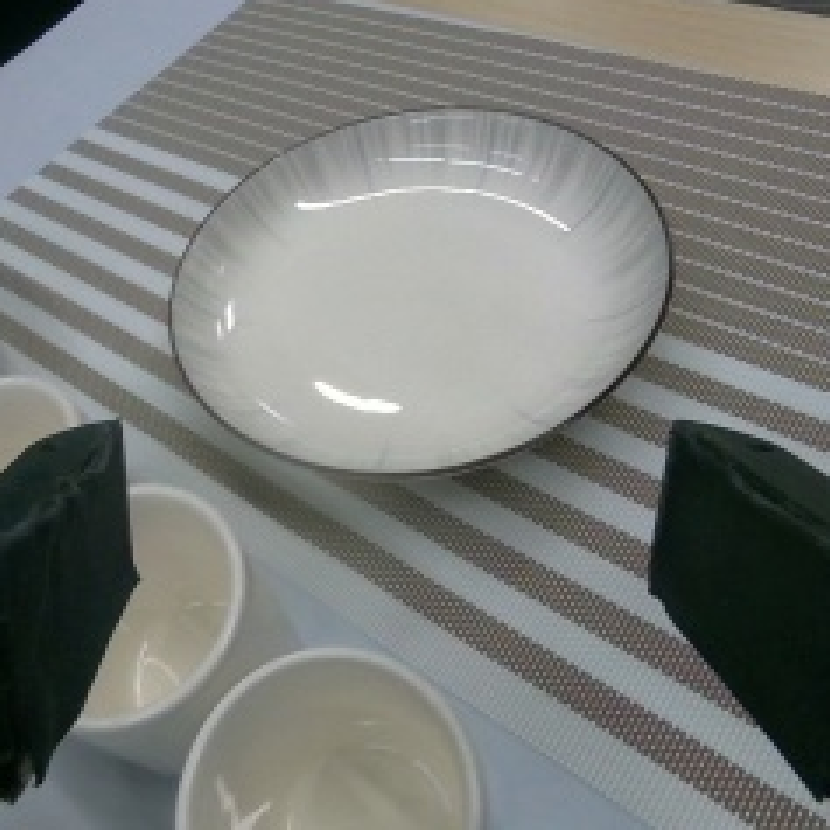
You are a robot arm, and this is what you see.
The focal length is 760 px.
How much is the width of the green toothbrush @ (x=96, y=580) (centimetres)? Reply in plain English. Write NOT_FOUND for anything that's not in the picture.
NOT_FOUND
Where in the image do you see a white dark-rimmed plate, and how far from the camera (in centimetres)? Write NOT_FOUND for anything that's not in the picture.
(x=422, y=288), 31.1 cm
